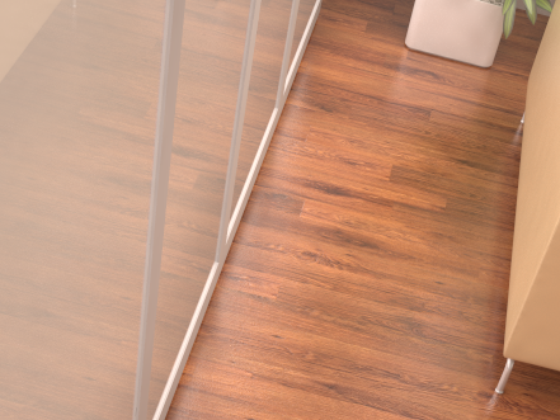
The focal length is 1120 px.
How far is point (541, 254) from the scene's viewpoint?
3.39 meters

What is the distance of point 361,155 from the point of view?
4713mm

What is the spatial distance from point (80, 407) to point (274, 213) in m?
2.21

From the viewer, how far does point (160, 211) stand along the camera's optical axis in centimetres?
251

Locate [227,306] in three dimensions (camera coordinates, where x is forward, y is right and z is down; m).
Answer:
(3.85, -0.18, 0.33)

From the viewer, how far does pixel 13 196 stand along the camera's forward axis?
1.47 metres

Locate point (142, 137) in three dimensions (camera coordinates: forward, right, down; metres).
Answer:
(2.19, -0.26, -0.13)

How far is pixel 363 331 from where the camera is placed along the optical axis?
386cm

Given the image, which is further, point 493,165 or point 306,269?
point 493,165

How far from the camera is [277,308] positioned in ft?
12.7

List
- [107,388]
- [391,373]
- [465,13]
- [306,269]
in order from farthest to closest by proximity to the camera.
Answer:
1. [465,13]
2. [306,269]
3. [391,373]
4. [107,388]

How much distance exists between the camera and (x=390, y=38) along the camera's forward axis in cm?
553

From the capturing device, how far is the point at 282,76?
457 centimetres

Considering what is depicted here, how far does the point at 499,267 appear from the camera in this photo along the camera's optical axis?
4.27 metres

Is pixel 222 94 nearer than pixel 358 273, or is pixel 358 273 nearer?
pixel 222 94

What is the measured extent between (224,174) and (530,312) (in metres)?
1.04

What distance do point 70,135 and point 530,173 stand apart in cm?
273

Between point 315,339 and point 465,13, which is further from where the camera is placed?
point 465,13

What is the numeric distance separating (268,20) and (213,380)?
1148 mm

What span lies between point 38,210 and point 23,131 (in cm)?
17

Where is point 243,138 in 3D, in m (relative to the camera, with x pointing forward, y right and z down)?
(3.78, -0.12, -0.22)

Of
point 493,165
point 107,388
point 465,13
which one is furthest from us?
point 465,13

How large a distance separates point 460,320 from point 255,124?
994mm
